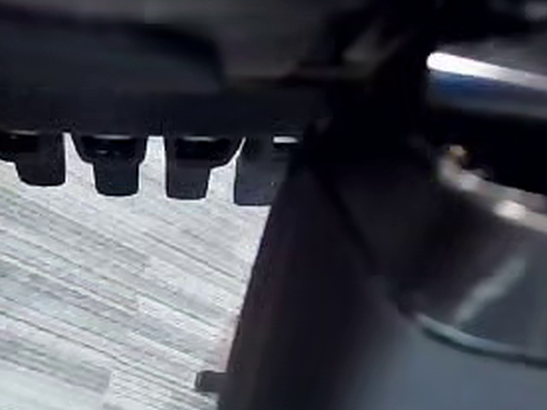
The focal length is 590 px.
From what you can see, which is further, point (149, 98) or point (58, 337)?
point (58, 337)

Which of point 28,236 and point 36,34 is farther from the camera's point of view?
point 28,236

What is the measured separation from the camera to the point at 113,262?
54.1cm

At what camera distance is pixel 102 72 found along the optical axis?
5.3cm

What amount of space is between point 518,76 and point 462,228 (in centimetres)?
1.3

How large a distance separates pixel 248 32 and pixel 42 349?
0.51m

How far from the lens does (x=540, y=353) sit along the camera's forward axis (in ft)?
0.13

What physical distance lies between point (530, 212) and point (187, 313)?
1.840ft

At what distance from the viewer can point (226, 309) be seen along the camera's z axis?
23.86 inches

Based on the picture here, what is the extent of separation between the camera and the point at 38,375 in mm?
486

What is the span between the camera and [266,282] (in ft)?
0.17

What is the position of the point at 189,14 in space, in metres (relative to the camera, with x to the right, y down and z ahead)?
(-0.007, -0.015, 0.047)

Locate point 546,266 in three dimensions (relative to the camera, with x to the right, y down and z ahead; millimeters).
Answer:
(16, 4, 39)

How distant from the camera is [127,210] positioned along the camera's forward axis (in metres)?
0.56

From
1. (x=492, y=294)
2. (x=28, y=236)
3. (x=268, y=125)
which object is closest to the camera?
(x=492, y=294)

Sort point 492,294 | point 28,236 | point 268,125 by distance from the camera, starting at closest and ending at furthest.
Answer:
point 492,294
point 268,125
point 28,236

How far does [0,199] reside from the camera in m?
0.49

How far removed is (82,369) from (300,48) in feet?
1.70

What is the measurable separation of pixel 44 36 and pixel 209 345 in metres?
0.56

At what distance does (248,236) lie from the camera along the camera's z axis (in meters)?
0.63

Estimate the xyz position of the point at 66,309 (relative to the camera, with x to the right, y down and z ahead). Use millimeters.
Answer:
(-189, 95, 509)

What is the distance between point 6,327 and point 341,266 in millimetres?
503

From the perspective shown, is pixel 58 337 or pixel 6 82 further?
pixel 58 337
